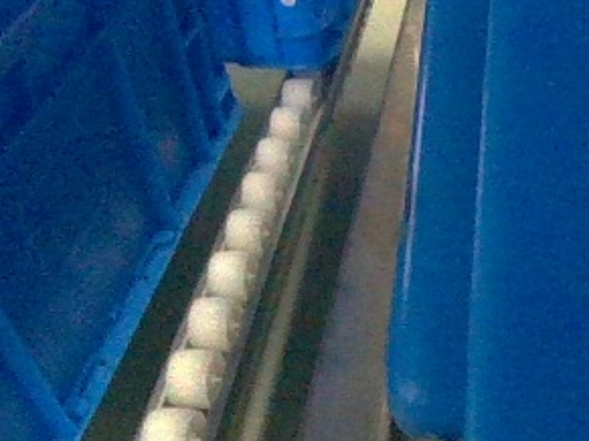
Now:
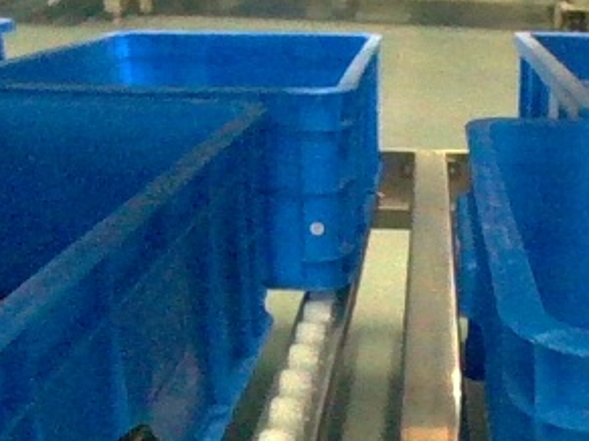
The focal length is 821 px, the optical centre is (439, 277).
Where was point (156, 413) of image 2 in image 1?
[69, 278]
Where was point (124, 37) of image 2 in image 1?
out of view
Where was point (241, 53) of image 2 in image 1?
out of view
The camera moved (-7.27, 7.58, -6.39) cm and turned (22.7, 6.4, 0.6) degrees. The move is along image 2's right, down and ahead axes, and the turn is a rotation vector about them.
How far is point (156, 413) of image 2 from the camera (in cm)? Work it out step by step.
Same point in image 1: (69, 278)
Lens distortion: small
Without the rotation = (69, 278) rotated by (-22.7, -6.4, -0.6) degrees = (-86, 639)
Shift in x = -86 - 156 = -242 px
Pixels from centre = -86 - 439 = -525 px
Depth = (focal length * move right - pixels from centre * move ahead) / shift = (821 * (-7.27) - (-525) * (-6.39)) / (-242) = (-5968.67 - 3354.75) / (-242) = -9323.42 / (-242) = 38.5 cm
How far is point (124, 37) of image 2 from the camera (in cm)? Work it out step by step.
Same point in image 1: out of view, so can't triangulate
Estimated depth: about 95.9 cm
